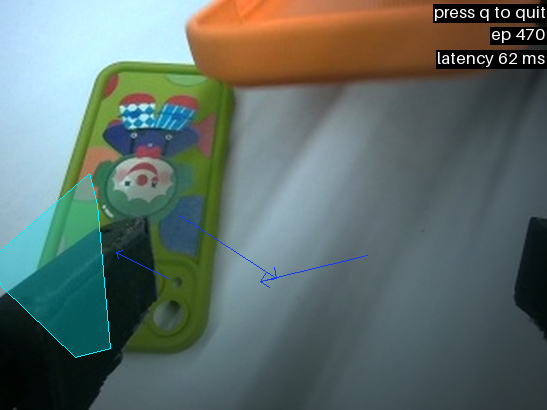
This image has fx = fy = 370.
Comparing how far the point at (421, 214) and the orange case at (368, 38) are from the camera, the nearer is the orange case at (368, 38).
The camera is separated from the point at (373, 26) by 11.9 cm.
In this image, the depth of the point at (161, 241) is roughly 17.7 cm.
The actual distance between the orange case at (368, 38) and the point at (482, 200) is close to 12.3 cm.
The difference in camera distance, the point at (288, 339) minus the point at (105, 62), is -6.4 cm.
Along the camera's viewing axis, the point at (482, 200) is 19.5 cm out.
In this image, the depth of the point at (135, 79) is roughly 21.3 cm.
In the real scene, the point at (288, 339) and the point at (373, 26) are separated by 13.3 cm, point to point.
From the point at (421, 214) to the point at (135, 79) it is 17.4 cm.
